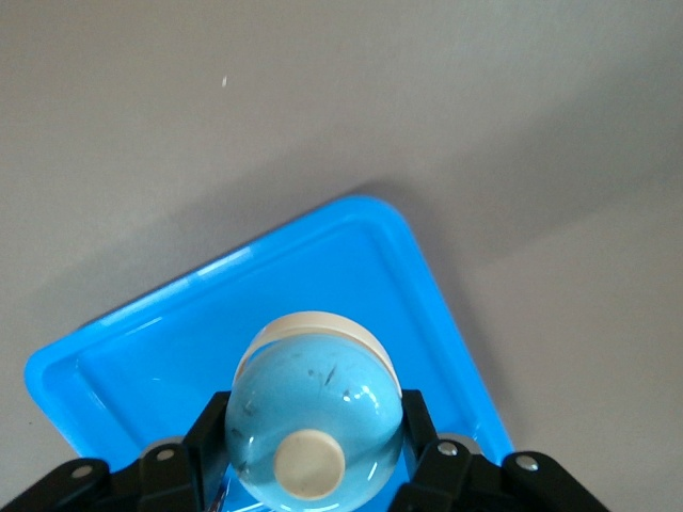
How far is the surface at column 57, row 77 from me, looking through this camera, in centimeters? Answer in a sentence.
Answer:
Relative to the camera, the surface at column 57, row 77 sits at a depth of 27.9 cm.
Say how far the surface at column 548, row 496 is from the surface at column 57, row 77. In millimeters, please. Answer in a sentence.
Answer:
A straight line from the surface at column 548, row 496 to the surface at column 57, row 77 would be 353 mm long.
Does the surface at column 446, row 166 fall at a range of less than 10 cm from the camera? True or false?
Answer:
False.
